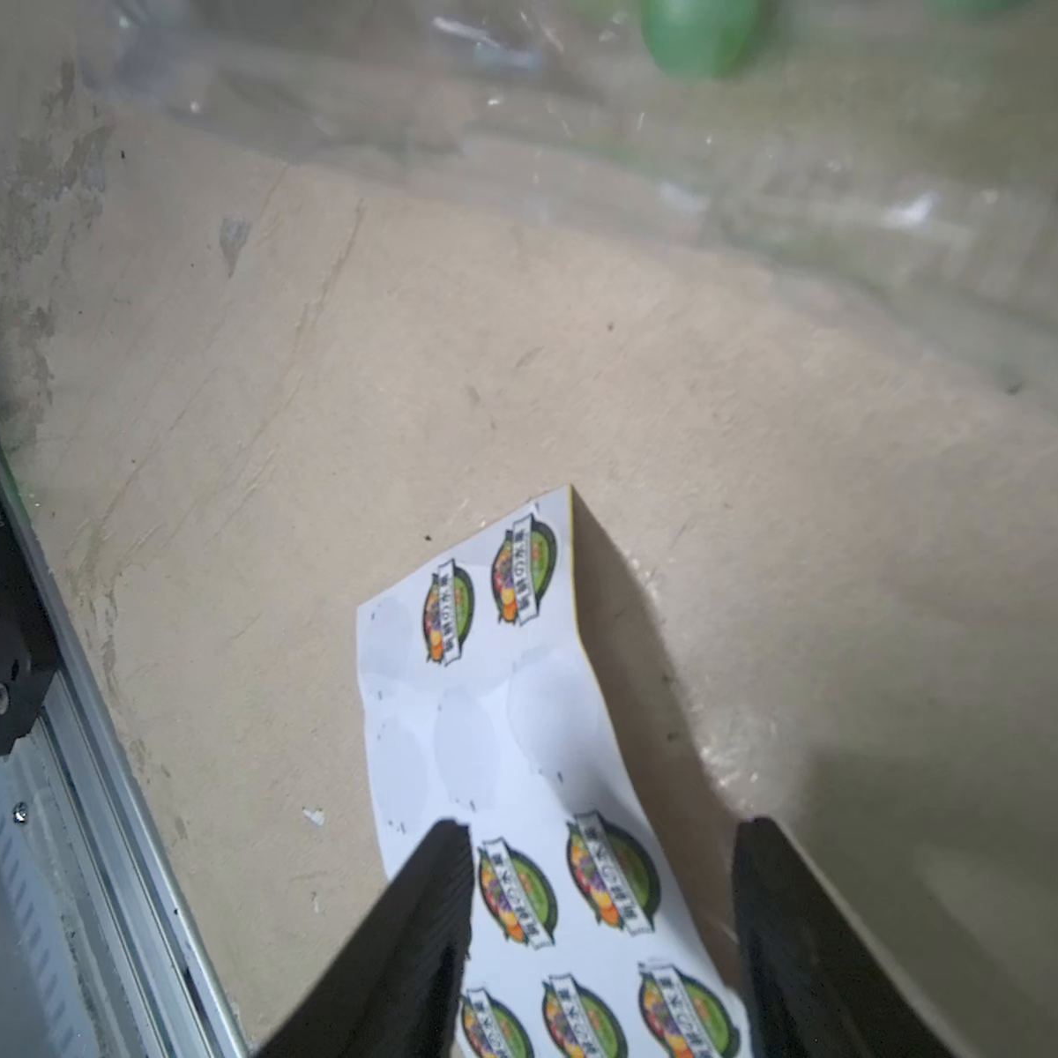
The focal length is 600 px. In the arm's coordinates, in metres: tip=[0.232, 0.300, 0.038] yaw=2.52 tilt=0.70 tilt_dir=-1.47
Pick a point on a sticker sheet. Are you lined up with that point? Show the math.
Sticker sheet: at (592, 979)
Where the gripper would land if lowered straight down: (671, 803)
Offset right in the image ≈ -0.016 m
Offset up in the image ≈ -0.035 m
Image right, in the arm's axes = (cos(yaw), sin(yaw)) = (cos(2.52), sin(2.52)) = (-0.813, 0.582)
Image up, in the arm's axes = (-sin(yaw), cos(yaw)) = (-0.582, -0.813)
Move = offset right × image right + offset up × image up = -0.016 × (-0.813, 0.582) + (-0.035) × (-0.582, -0.813) = (0.033, 0.019) m
Target = tip + move = (0.232, 0.300) + (0.033, 0.019) = (0.265, 0.319) m
Length of the move = √(0.033² + 0.019²) = 0.038 m
Lined up (within 0.02 m)? 0.038 ≥ 0.02, so no
